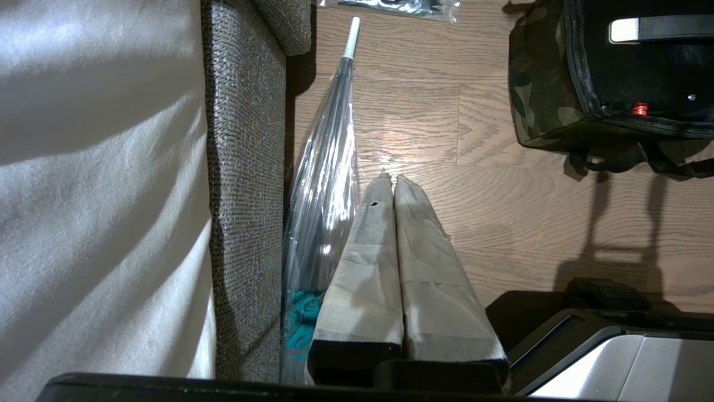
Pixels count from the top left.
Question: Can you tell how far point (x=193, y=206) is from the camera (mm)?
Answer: 243 millimetres.

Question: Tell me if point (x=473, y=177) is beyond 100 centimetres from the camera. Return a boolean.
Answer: False

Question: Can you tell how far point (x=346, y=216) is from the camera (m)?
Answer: 0.562 metres.

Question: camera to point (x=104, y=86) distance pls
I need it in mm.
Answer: 159 millimetres.

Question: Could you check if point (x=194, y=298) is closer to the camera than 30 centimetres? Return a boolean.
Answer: True

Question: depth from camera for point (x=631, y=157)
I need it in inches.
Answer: 19.5 inches.

